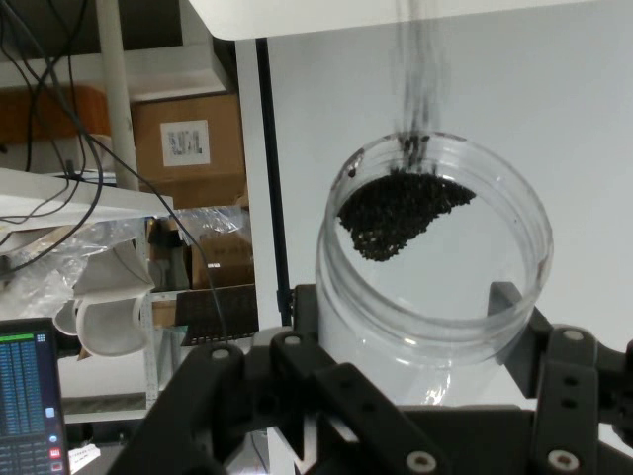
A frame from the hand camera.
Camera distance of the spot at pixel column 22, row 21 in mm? The estimated depth of the spot at pixel column 22, row 21 from the camera is 658mm.
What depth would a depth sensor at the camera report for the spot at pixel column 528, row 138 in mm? The range from the camera to the spot at pixel column 528, row 138 is 1063mm.
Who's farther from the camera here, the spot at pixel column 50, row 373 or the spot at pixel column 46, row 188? From the camera's viewpoint, the farther of the spot at pixel column 50, row 373 and the spot at pixel column 46, row 188 is the spot at pixel column 50, row 373.
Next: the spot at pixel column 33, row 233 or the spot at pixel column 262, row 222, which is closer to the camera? Out of the spot at pixel column 33, row 233 and the spot at pixel column 262, row 222, closest to the camera is the spot at pixel column 262, row 222.
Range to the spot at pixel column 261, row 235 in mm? The spot at pixel column 261, row 235 sits 1123mm from the camera.
